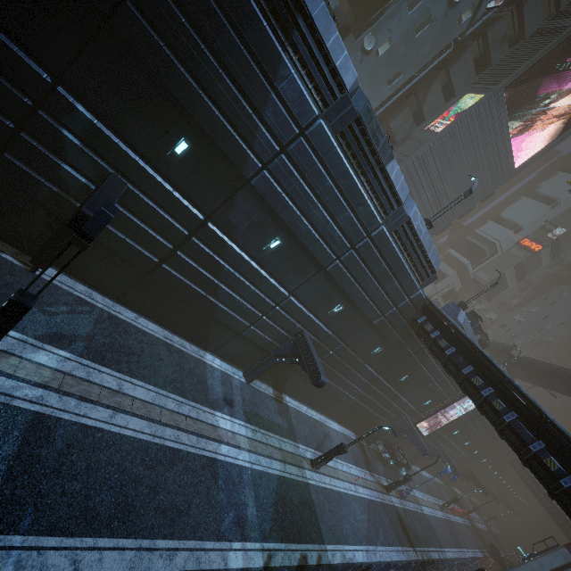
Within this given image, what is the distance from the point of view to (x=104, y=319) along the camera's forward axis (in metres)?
12.2

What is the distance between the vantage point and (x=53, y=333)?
32.8ft

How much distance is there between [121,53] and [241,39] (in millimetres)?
3646

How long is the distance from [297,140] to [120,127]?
6.18 metres

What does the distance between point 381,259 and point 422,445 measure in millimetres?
19922

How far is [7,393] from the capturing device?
7887 mm

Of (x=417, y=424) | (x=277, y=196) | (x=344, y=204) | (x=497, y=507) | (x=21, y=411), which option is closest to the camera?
(x=21, y=411)

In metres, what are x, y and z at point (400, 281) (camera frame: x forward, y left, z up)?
(16.89, -6.78, 0.24)

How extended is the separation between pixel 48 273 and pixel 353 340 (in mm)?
16754

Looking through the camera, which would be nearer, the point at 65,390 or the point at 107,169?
the point at 65,390

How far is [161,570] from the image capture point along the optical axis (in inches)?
322

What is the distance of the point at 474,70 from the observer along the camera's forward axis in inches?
960

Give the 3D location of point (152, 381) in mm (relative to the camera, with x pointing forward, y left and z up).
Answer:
(12117, 5661, -4071)

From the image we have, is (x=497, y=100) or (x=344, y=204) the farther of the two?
(x=497, y=100)

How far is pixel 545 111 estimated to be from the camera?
33.2 meters

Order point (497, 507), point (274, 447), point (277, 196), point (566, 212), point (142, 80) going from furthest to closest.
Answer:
point (497, 507) > point (566, 212) > point (274, 447) > point (277, 196) > point (142, 80)

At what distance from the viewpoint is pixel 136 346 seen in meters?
12.6

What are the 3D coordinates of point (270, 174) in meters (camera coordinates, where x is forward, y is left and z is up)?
(11.69, 0.60, 4.55)

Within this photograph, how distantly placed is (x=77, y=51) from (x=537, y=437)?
880 inches

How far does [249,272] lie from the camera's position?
13969 mm

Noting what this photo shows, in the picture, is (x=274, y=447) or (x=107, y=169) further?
(x=274, y=447)

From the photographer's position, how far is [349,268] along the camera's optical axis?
15320 millimetres

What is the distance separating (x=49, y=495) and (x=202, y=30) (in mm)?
13503
